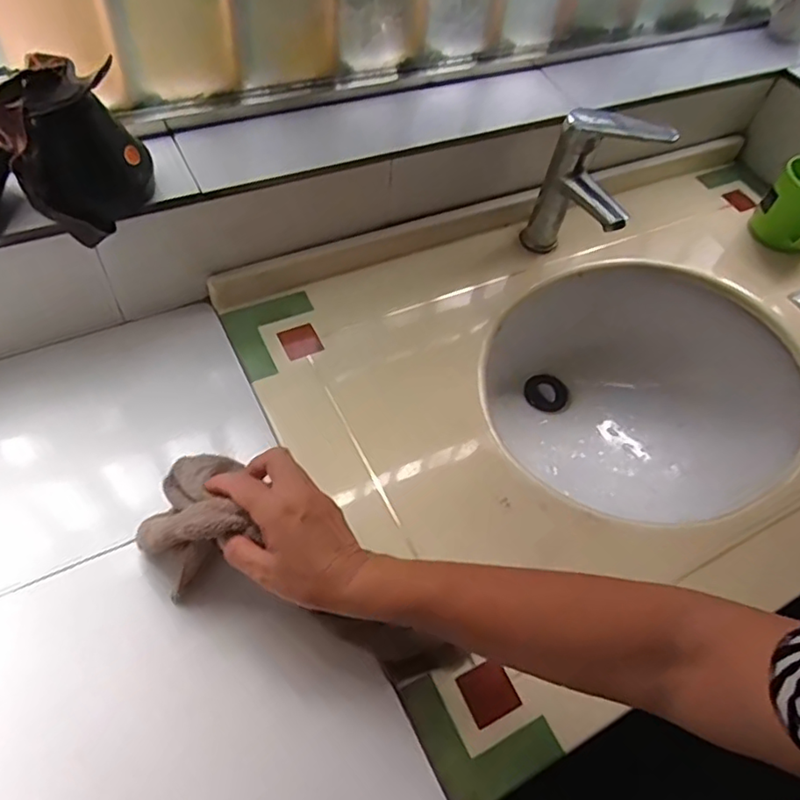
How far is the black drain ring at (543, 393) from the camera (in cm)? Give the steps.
Edges: (523, 393), (569, 393)
Real size ≈ 6.6 cm
Size in pixels = 569 - 523 = 46 px
Focal length ≈ 600 px
Depth = focal length × real size / size in pixels = 600 × 6.6 / 46 = 86.1 cm
